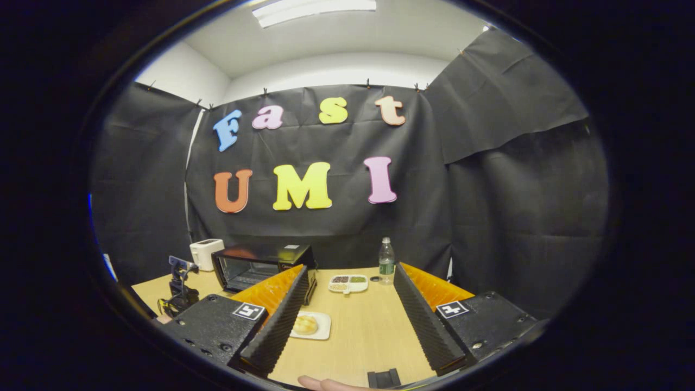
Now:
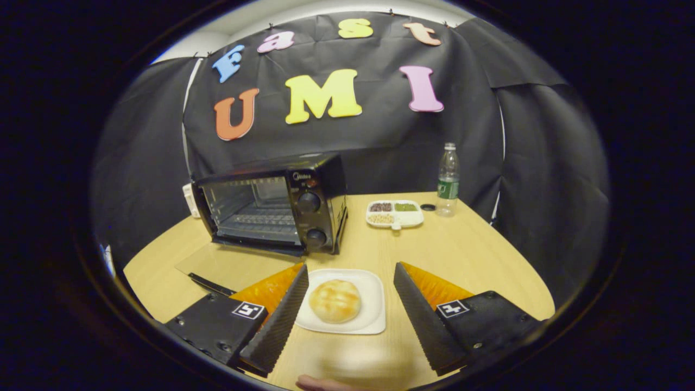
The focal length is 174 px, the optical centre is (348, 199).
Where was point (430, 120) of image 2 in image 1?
[387, 208]
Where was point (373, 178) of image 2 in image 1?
[339, 256]
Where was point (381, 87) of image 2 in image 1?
[348, 181]
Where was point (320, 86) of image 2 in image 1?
[301, 178]
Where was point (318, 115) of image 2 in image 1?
[298, 205]
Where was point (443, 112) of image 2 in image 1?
[396, 201]
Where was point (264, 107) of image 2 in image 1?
[256, 190]
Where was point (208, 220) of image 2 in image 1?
[221, 277]
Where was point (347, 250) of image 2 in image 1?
[313, 304]
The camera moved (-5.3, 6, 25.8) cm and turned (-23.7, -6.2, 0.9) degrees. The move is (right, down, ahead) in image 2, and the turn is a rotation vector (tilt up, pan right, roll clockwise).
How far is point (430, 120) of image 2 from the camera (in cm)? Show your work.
Same point in image 1: (387, 208)
Lens distortion: too large to triangulate
Depth by eye ≈ 63.8 cm
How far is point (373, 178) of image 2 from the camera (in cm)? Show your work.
Same point in image 1: (339, 256)
Lens distortion: too large to triangulate
Depth by eye ≈ 75.9 cm
